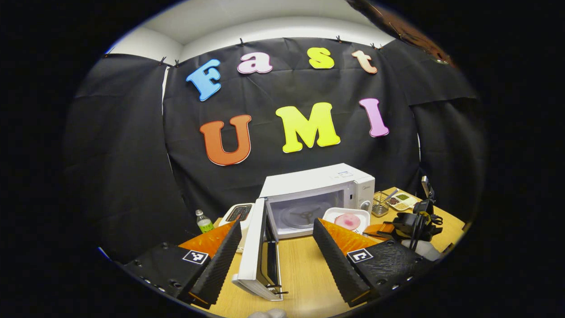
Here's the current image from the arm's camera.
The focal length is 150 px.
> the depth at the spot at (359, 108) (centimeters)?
75.6 cm
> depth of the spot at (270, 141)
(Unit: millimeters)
770 mm
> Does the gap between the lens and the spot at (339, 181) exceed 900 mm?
no
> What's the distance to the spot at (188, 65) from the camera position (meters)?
0.635 m
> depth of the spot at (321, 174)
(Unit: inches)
21.9 in
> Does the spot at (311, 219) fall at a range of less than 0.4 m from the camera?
no
